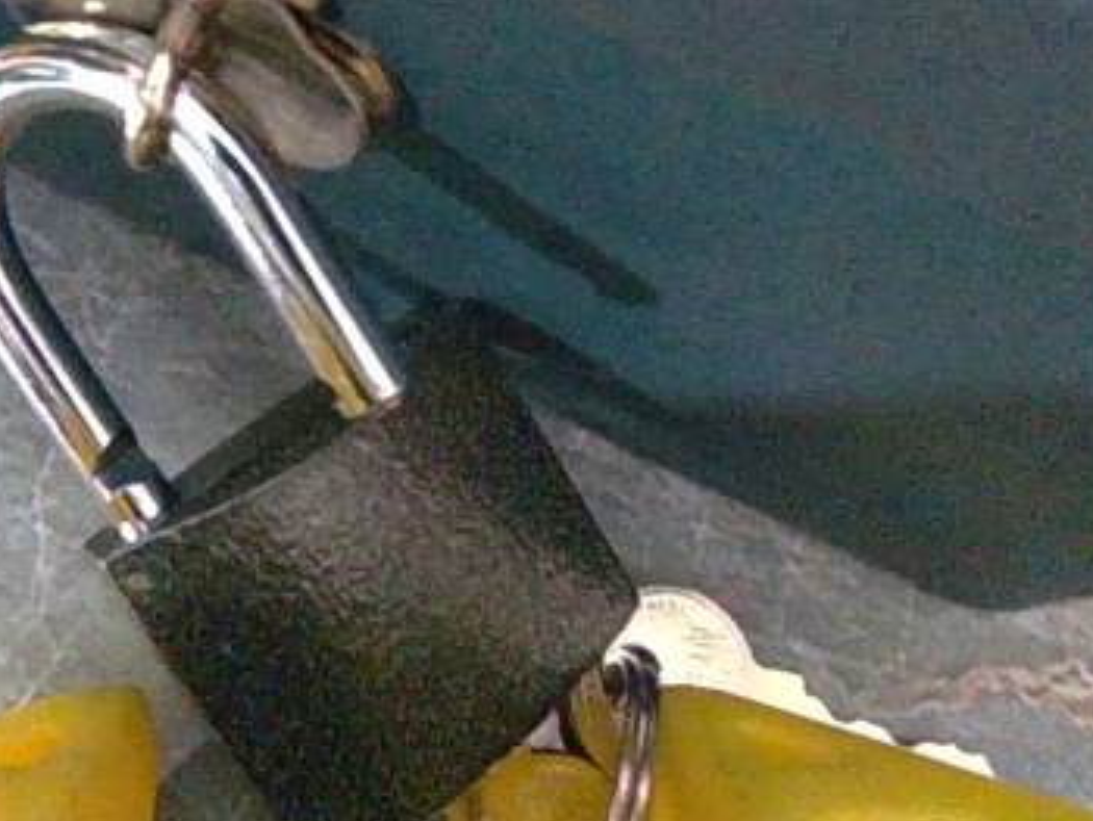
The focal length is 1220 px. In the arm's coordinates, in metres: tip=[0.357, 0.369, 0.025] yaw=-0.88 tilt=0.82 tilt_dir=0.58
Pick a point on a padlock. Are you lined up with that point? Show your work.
Padlock: at (376, 585)
Spot straight below the gripper: (398, 745)
Error right in the image ≈ -0.004 m
Error up in the image ≈ 0.010 m
Image right, in the arm's axes = (cos(yaw), sin(yaw)) = (cos(-0.88), sin(-0.88)) = (0.637, -0.771)
Image up, in the arm's axes = (-sin(yaw), cos(yaw)) = (0.771, 0.637)
Move = error right × image right + error up × image up = -0.004 × (0.637, -0.771) + 0.010 × (0.771, 0.637) = (0.005, 0.009) m
Target = tip + move = (0.357, 0.369) + (0.005, 0.009) = (0.362, 0.378) m
Distance to move = √(0.005² + 0.009²) = 0.010 m
Lined up (within 0.02 m)? 0.010 < 0.02, so yes
